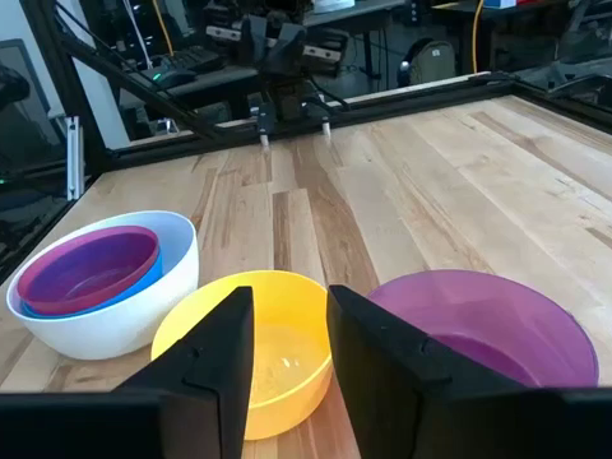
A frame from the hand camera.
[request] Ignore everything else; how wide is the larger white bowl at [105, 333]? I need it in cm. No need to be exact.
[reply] It's about 13 cm across.
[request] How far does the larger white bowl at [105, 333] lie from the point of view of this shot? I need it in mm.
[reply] I'd say 296 mm.
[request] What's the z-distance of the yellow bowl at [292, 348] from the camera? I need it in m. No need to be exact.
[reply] The yellow bowl at [292, 348] sits about 0.29 m away.
